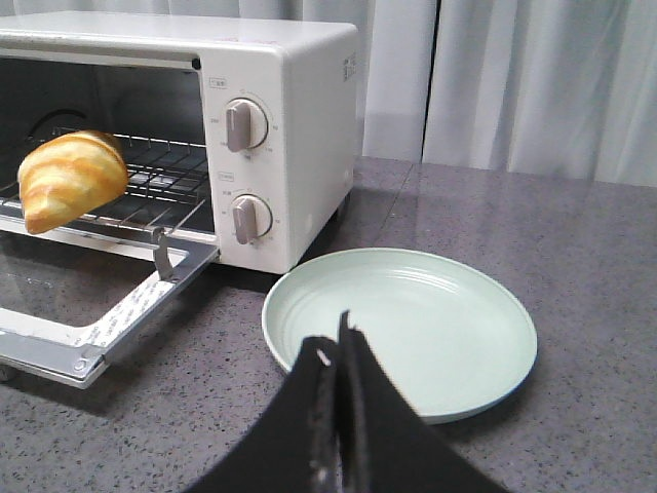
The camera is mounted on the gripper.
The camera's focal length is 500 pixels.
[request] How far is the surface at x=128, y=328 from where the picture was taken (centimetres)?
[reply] 33.7 cm
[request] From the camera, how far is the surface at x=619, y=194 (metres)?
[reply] 0.653 m
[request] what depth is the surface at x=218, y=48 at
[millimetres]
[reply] 350 mm
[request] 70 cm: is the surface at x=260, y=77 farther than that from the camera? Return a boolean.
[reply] false
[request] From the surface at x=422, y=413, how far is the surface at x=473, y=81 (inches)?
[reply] 20.6 in
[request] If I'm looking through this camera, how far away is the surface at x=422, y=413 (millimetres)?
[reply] 296 mm
